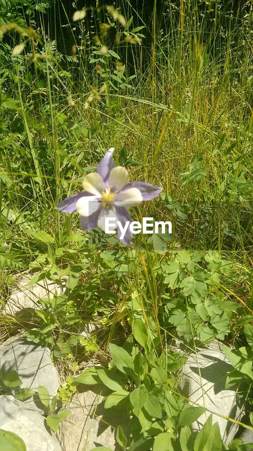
1. What gripper opening do I need for the columbine flower, in cm? No need to be exact. Answer in JSON.
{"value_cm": 7}
2. Based on this photo, what's the distance between the columbine flower located at [107, 196] and the purple petal located at [144, 189], in cm? No need to be exact. Answer in JSON.
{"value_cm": 3}
